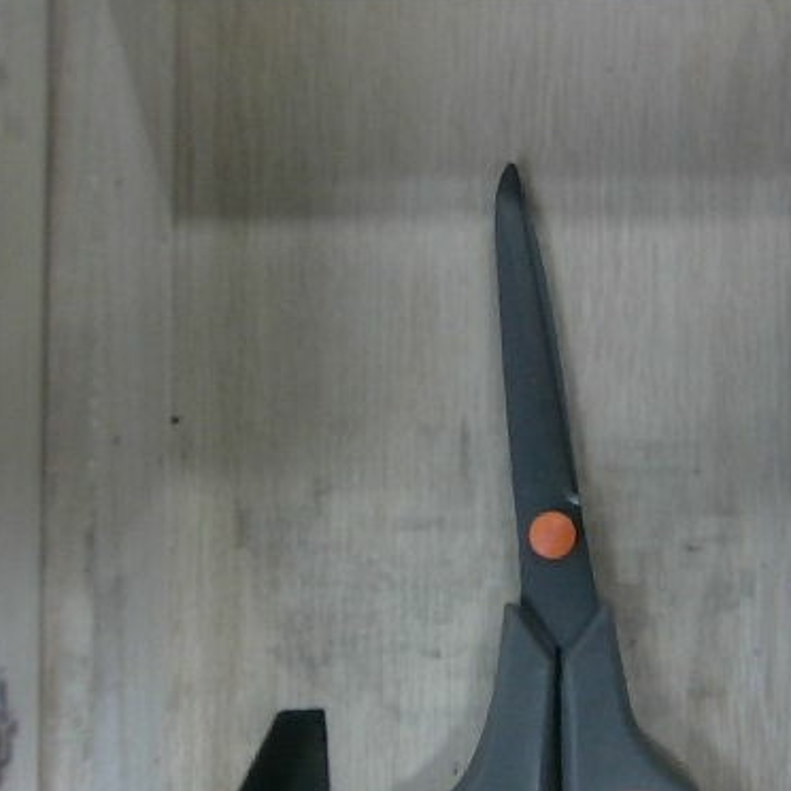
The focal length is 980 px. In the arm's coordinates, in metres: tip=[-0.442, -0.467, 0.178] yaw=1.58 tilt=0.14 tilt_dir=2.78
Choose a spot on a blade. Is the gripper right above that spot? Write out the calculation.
Blade: at (556, 585)
Going straight down, the gripper lands at: (555, 666)
Offset right in the picture ≈ 0.000 m
Offset up in the picture ≈ 0.016 m
Picture right, in the arm's axes = (cos(yaw), sin(yaw)) = (cos(1.58), sin(1.58)) = (-0.009, 1.000)
Picture up, in the arm's axes = (-sin(yaw), cos(yaw)) = (-1.000, -0.009)
Move = offset right × picture right + offset up × picture up = 0.000 × (-0.009, 1.000) + 0.016 × (-1.000, -0.009) = (-0.016, 0.000) m
Target = tip + move = (-0.442, -0.467) + (-0.016, 0.000) = (-0.458, -0.467) m
Distance to move = √((-0.016)² + 0.000²) = 0.016 m
Lined up (within 0.02 m)? 0.016 < 0.02, so yes
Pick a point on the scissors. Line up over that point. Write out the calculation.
Scissors: at (566, 758)
Going straight down, the gripper lands at: (555, 666)
Offset right in the picture ≈ 0.002 m
Offset up in the picture ≈ -0.019 m
Picture right, in the arm's axes = (cos(yaw), sin(yaw)) = (cos(1.58), sin(1.58)) = (-0.009, 1.000)
Picture up, in the arm's axes = (-sin(yaw), cos(yaw)) = (-1.000, -0.009)
Move = offset right × picture right + offset up × picture up = 0.002 × (-0.009, 1.000) + (-0.019) × (-1.000, -0.009) = (0.019, 0.002) m
Target = tip + move = (-0.442, -0.467) + (0.019, 0.002) = (-0.423, -0.465) m
Distance to move = √(0.019² + 0.002²) = 0.019 m
Lined up before the move (within 0.02 m)? 0.019 < 0.02, so yes
